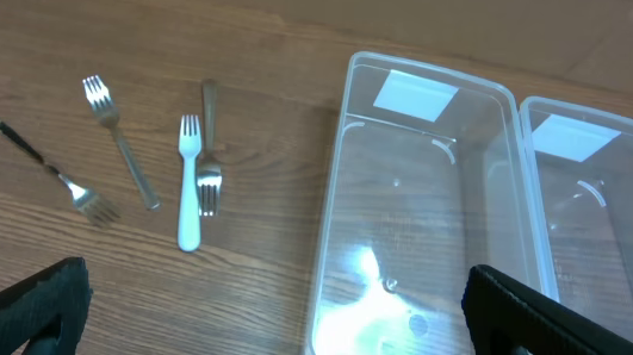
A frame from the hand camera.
From the gripper, is the metal fork at (95, 91) toward the right or left edge of the image? -> left
Would going 0.4 meters forward take the gripper's fingertips beyond the white plastic fork at (188, 228)? -> yes
Relative to where the metal fork at (95, 91) is in the frame, is the white plastic fork at (188, 228) up or down? -> down
right or left: to end up in the horizontal centre of the frame, which way does the white plastic fork at (188, 228) move? -> right
Moving forward 0.2 meters, would the gripper's fingertips stop short of the metal fork at (95, 91)? -> yes
